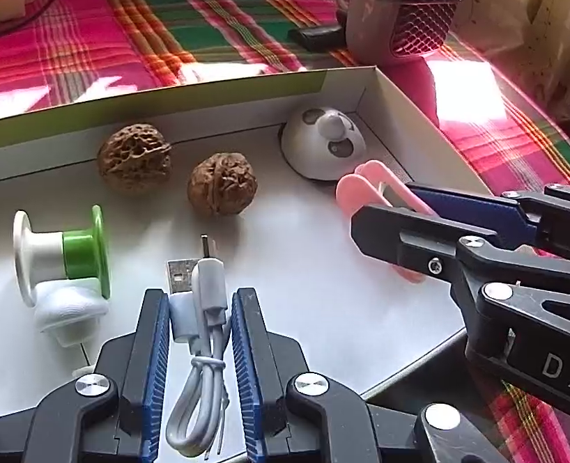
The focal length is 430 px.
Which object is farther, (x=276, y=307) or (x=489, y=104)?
(x=489, y=104)

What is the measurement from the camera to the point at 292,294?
17.3cm

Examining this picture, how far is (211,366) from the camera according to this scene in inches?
4.52

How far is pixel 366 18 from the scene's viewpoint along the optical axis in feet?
0.894

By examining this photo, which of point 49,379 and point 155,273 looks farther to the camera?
point 155,273

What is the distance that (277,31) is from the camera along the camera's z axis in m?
0.312

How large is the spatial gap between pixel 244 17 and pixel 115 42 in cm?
11.3

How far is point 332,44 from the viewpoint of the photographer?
0.312m

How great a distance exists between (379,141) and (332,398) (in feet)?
0.631

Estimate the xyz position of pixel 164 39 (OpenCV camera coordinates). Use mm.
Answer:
(-80, -133, 266)

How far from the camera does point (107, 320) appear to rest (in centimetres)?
14.3

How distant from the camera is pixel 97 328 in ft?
0.457

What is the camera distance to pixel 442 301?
0.629 ft

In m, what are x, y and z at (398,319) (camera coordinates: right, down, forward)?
(0.050, 0.038, 0.180)

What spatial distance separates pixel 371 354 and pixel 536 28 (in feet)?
2.292

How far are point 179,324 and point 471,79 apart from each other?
0.356 meters

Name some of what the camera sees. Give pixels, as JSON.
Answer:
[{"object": "short white USB cable", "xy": [202, 347]}]

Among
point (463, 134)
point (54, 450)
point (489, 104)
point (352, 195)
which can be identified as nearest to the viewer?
point (54, 450)
